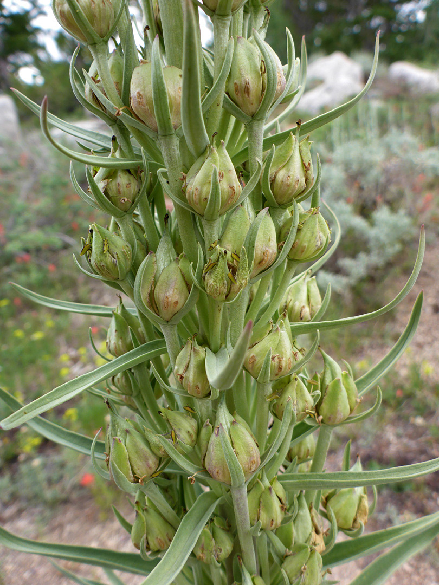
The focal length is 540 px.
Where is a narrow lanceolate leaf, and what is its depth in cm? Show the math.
Position in the image: (315, 121)
Endpoints: (235, 166), (375, 70)
Size in pixels = √((375 − 235)² + (166 − 70)²) = 170 px
Real size ≈ 4.4 cm
Distance = focal length × real size ÷ size in pixels = 540 × 4.4 ÷ 170 = 14.0 cm
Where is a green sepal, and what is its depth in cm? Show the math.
Position in the image: (270, 78)
Endpoints: (253, 28), (264, 119)
Size in pixels = √((264 − 253)² + (119 − 28)²) = 92 px
Real size ≈ 2.1 cm
Distance = focal length × real size ÷ size in pixels = 540 × 2.1 ÷ 92 = 12.3 cm
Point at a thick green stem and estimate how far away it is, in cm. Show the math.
Position in the image: (176, 189)
Endpoints: (167, 136), (192, 261)
Size in pixels = √((192 − 167)² + (261 − 136)²) = 127 px
Real size ≈ 3.0 cm
Distance = focal length × real size ÷ size in pixels = 540 × 3.0 ÷ 127 = 12.8 cm
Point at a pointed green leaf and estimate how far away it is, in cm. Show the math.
Position in the image: (374, 313)
Endpoints: (292, 335), (421, 265)
Size in pixels = √((421 − 292)² + (335 − 265)²) = 147 px
Real size ≈ 3.8 cm
Distance = focal length × real size ÷ size in pixels = 540 × 3.8 ÷ 147 = 14.0 cm
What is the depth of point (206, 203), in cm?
12.0
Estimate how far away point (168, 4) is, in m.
0.12
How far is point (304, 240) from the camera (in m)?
0.14
